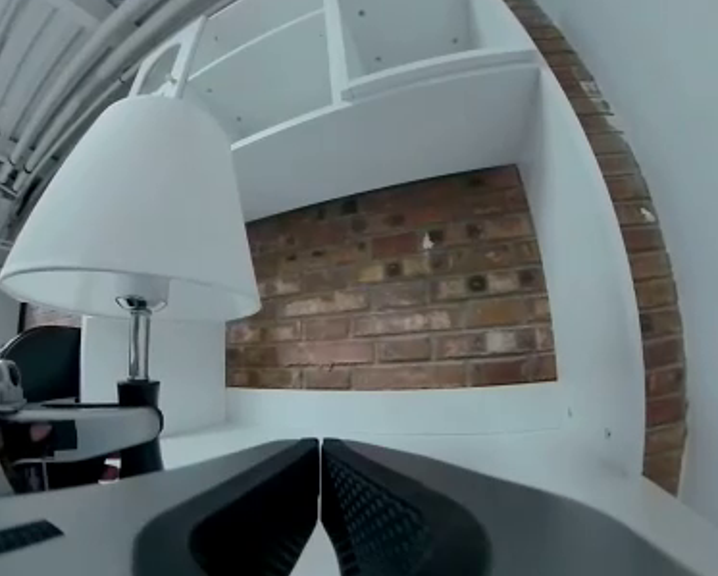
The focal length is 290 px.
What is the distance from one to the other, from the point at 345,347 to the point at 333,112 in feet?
1.51

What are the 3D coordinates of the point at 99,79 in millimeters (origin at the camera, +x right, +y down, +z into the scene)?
(-1498, -1279, 1126)

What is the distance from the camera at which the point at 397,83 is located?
370mm

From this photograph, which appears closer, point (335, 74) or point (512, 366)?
point (335, 74)

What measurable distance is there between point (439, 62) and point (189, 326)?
63.8cm

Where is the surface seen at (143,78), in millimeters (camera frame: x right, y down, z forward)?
(-660, -682, 665)

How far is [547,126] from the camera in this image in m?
0.36

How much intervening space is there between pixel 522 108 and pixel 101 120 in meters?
0.54

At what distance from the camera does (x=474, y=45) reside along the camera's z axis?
1.717 ft

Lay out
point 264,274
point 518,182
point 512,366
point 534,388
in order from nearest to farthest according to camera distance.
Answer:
point 534,388 < point 512,366 < point 518,182 < point 264,274

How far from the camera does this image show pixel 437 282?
608mm

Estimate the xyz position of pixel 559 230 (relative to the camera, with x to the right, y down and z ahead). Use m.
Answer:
(0.307, -0.089, 0.406)

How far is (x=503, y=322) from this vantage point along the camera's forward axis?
1.815 feet

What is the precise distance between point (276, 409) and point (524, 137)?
0.72 metres

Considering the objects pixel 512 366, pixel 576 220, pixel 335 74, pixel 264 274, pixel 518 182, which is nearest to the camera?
pixel 576 220

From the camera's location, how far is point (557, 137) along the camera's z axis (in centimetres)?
34.1

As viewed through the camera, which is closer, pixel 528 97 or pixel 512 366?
pixel 528 97

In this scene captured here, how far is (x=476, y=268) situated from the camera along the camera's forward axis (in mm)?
589

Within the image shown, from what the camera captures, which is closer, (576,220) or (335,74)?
(576,220)

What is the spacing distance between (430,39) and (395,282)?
568mm

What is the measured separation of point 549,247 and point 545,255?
29 millimetres

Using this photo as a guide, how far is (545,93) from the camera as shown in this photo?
33.2 cm

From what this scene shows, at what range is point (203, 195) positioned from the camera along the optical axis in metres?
0.18
